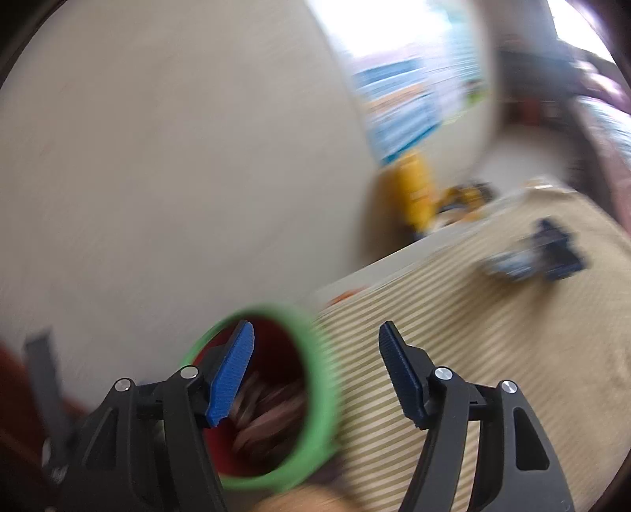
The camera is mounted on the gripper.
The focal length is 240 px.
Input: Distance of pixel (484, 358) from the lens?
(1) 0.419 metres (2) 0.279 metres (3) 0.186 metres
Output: (3)
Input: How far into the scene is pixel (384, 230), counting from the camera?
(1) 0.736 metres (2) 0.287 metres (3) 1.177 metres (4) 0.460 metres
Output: (1)
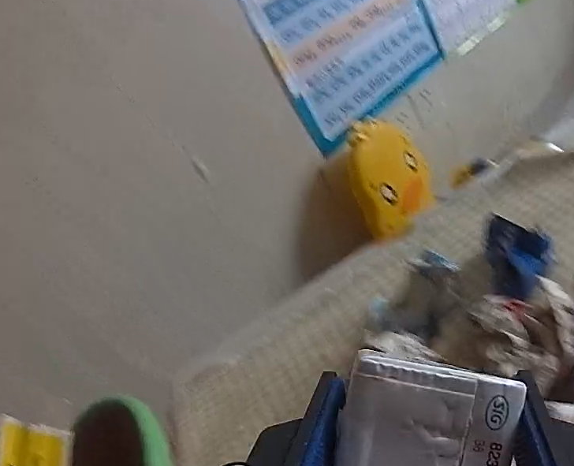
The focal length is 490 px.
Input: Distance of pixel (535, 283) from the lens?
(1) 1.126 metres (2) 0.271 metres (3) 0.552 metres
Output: (2)
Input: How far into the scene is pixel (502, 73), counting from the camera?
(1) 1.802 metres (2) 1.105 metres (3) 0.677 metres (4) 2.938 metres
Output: (2)
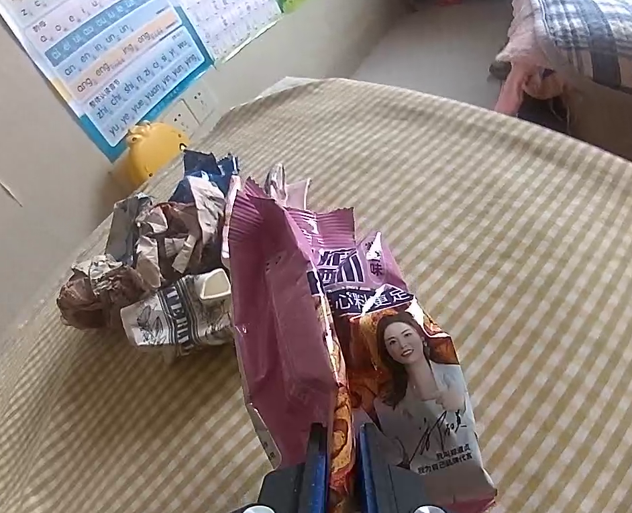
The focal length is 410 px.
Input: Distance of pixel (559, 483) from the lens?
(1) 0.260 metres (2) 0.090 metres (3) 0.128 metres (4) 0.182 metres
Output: (3)
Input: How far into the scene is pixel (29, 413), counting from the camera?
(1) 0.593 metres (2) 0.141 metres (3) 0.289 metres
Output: (3)
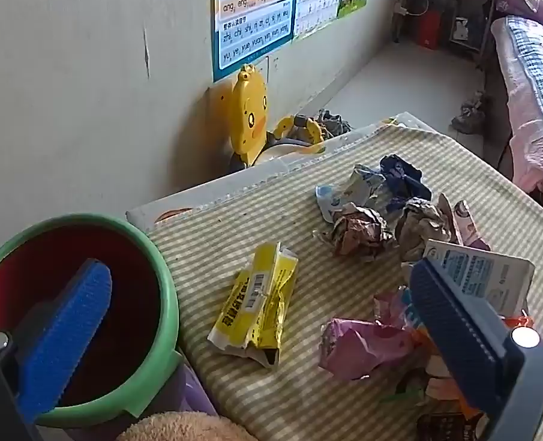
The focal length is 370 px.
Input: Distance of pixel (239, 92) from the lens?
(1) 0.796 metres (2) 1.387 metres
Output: (1)
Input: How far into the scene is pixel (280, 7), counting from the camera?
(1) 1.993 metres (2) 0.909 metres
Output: (2)
